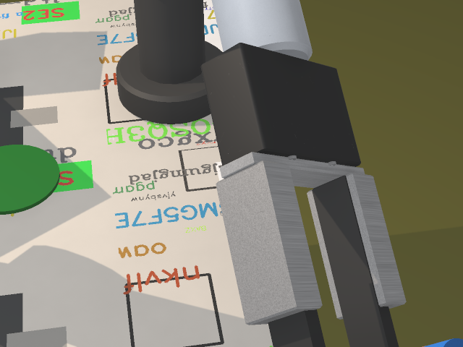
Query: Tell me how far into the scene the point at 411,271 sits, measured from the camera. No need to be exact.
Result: approximately 1653 mm
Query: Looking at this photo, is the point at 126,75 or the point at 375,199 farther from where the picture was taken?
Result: the point at 126,75
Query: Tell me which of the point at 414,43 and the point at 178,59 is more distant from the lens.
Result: the point at 414,43
